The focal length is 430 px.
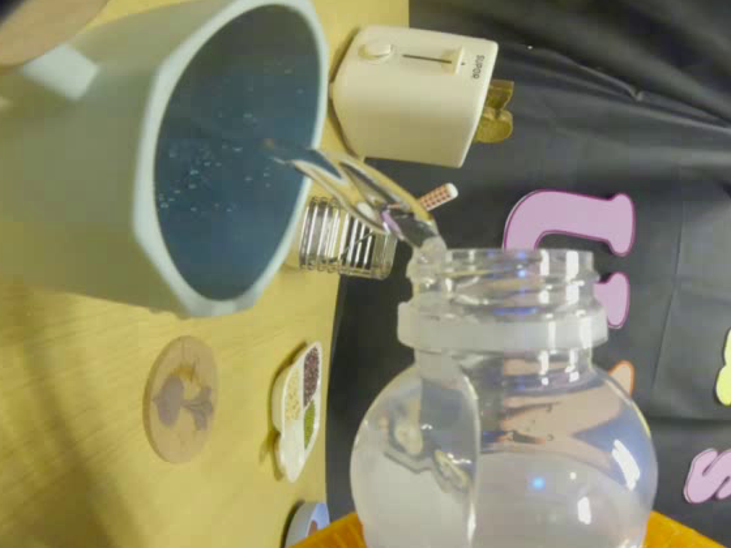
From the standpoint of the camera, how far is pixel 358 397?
0.80 m

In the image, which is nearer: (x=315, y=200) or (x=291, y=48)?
(x=291, y=48)

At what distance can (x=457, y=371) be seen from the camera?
0.246 ft

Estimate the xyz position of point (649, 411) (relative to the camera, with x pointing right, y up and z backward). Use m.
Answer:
(0.633, -0.357, -0.768)

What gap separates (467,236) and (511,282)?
2.561 ft

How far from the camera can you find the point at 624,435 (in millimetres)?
66

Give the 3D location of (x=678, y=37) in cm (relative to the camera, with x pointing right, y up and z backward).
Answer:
(56.9, 62.7, -59.5)

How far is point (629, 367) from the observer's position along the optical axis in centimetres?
78.0

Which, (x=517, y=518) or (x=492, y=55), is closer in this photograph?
(x=517, y=518)

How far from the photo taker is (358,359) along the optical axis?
2.653ft

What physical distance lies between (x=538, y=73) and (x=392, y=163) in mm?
431

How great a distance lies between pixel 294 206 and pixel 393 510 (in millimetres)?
83

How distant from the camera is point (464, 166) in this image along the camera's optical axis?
33.33 inches

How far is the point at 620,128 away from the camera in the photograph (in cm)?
83.2

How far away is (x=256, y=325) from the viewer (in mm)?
336

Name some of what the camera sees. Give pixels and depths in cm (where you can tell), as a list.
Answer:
- round wooden coaster (59,9)
- clear ribbed glass (341,238)
- clear plastic bottle (504,458)
- wooden table (21,446)
- cream toaster (413,94): 38.4 cm
- pale blue cup (99,159)

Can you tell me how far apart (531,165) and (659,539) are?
88.6cm

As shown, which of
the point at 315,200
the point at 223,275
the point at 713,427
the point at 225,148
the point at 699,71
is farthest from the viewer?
the point at 713,427
